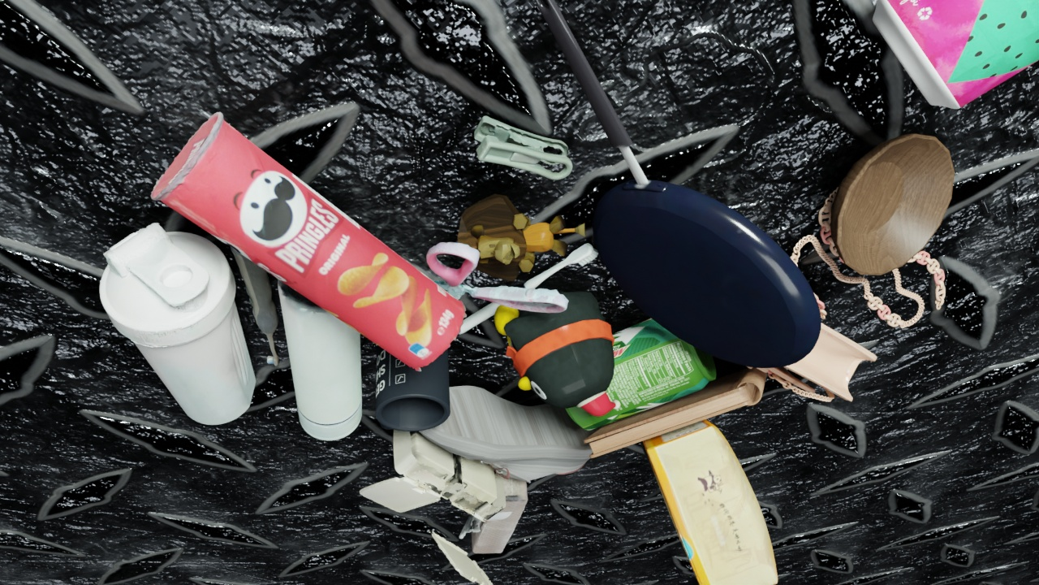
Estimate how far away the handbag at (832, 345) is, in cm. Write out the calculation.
Opposite edges: (923, 251), (823, 402)
Physical span across the line of sight ≈ 17.2 cm
Span in pixels = √((923 − 823)² + (402 − 251)²) = 181 px
Focal length ≈ 740 px
Distance from the camera = focal length × physical span ÷ span in pixels = 740 × 17.2 ÷ 181 = 70.3 cm
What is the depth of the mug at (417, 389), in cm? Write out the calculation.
Opposite edges: (386, 352), (386, 428)
Physical span across the line of sight ≈ 7.6 cm
Span in pixels = 428 − 352 = 76 px
Distance from the camera = focal length × physical span ÷ span in pixels = 740 × 7.6 ÷ 76 = 74.0 cm
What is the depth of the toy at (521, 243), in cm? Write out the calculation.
Opposite edges: (461, 215), (566, 254)
Physical span across the line of sight ≈ 8.9 cm
Span in pixels = √((566 − 461)² + (254 − 215)²) = 112 px
Distance from the camera = focal length × physical span ÷ span in pixels = 740 × 8.9 ÷ 112 = 58.8 cm
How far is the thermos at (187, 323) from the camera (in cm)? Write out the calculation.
Opposite edges: (114, 245), (248, 408)
Physical span across the line of sight ≈ 18.0 cm
Span in pixels = √((248 − 114)² + (408 − 245)²) = 211 px
Distance from the camera = focal length × physical span ÷ span in pixels = 740 × 18.0 ÷ 211 = 63.1 cm
